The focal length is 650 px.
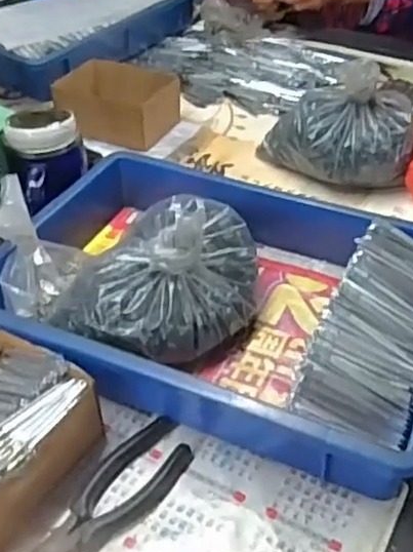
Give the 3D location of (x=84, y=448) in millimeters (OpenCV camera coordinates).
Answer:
(-99, 141, 553)

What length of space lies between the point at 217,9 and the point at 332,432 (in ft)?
2.88

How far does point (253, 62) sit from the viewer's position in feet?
3.40

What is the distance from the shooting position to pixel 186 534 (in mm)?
509

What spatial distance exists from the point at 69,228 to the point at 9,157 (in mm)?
110

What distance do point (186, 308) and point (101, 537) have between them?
19.7 centimetres

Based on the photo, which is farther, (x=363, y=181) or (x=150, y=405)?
(x=363, y=181)

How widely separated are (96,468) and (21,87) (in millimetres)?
663

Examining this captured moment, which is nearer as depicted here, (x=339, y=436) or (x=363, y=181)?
(x=339, y=436)

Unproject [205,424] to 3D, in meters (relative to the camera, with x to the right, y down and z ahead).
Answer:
(0.000, 0.127, 0.570)

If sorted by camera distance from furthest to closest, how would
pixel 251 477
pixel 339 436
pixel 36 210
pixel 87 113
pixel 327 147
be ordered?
pixel 87 113 > pixel 327 147 > pixel 36 210 > pixel 251 477 > pixel 339 436

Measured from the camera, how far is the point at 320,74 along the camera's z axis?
1.02 m

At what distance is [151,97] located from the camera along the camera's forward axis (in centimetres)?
86.6

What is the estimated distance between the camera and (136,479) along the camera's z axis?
54.3 centimetres

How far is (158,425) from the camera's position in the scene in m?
0.57

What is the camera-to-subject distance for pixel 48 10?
1.01 meters

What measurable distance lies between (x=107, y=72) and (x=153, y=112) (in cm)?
14.7

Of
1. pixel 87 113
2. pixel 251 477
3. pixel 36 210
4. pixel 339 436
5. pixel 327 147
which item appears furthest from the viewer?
pixel 87 113

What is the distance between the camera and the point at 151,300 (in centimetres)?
59.2

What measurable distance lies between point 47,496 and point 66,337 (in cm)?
12.7

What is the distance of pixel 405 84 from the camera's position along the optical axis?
1010 mm

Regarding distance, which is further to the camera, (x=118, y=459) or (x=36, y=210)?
(x=36, y=210)

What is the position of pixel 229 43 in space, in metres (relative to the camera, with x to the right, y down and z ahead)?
(0.038, -0.398, 1.086)
